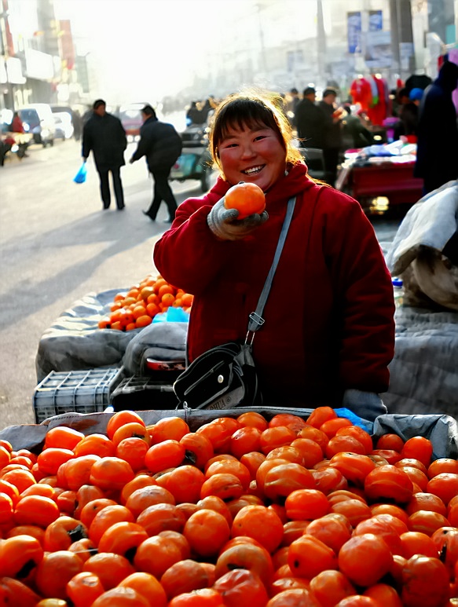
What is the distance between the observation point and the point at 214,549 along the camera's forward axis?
5.65 ft

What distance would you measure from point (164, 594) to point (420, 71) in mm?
36392

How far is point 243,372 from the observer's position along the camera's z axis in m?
2.59

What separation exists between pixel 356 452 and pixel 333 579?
2.19 feet

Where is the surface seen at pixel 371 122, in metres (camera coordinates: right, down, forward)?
(4.11, -5.19, 22.11)

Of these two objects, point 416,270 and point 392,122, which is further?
point 392,122

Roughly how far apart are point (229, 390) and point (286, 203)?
0.69 metres

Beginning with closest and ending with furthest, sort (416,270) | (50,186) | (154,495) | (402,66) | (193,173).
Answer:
(154,495) → (416,270) → (193,173) → (50,186) → (402,66)

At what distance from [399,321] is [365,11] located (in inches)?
1259

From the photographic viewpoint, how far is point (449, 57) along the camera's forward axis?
1184cm

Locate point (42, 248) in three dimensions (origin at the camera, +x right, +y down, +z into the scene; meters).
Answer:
(-2.78, -0.82, 11.48)

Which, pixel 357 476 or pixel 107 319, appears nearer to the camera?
pixel 357 476

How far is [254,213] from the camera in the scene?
2371 millimetres

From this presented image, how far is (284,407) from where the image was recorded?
2.71 metres

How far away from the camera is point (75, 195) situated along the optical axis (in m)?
17.8

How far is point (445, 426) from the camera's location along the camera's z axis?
228 cm

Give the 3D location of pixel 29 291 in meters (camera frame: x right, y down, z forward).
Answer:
(-2.27, -0.13, 8.75)

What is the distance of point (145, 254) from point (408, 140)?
19.3 feet

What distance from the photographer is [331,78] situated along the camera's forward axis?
157 ft

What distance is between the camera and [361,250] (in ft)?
8.89

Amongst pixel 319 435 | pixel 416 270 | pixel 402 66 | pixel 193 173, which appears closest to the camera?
pixel 319 435

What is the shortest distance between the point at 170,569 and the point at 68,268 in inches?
339
